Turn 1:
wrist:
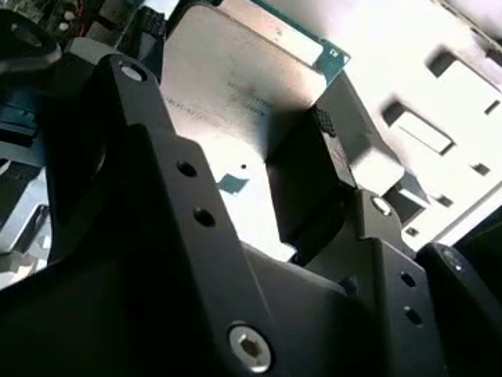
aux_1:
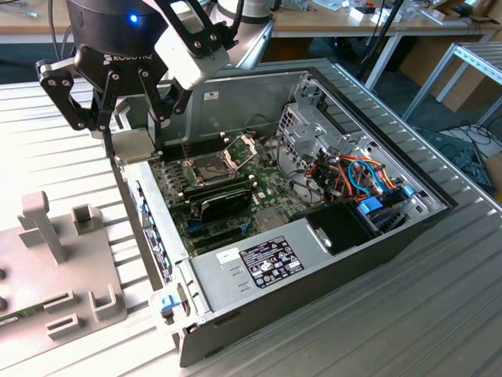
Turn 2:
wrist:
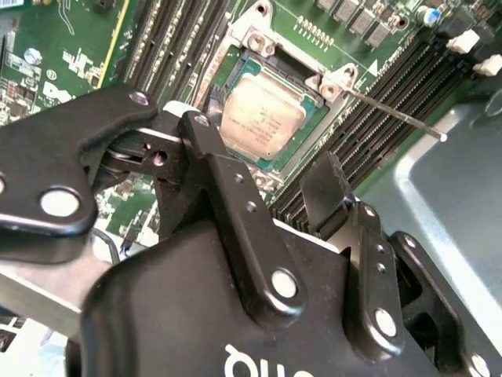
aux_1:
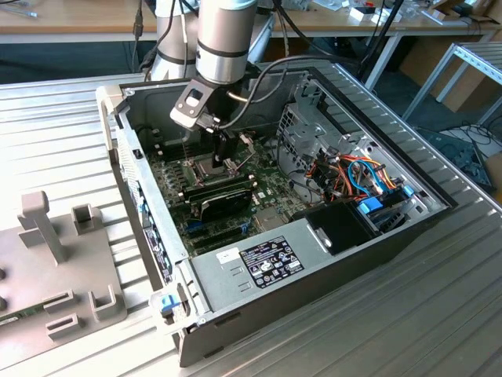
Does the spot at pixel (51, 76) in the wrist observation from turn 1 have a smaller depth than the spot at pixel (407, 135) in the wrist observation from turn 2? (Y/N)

Y.

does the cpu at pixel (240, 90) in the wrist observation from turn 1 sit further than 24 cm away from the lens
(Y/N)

N.

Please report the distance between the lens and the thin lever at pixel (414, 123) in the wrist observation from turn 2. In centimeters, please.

12.0 cm.

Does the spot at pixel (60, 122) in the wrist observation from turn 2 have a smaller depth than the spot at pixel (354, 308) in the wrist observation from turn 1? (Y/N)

Y.

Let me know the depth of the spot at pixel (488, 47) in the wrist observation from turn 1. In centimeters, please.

40.1 cm.

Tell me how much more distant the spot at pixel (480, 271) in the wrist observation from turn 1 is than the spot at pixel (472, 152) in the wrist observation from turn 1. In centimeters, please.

126.4 cm.

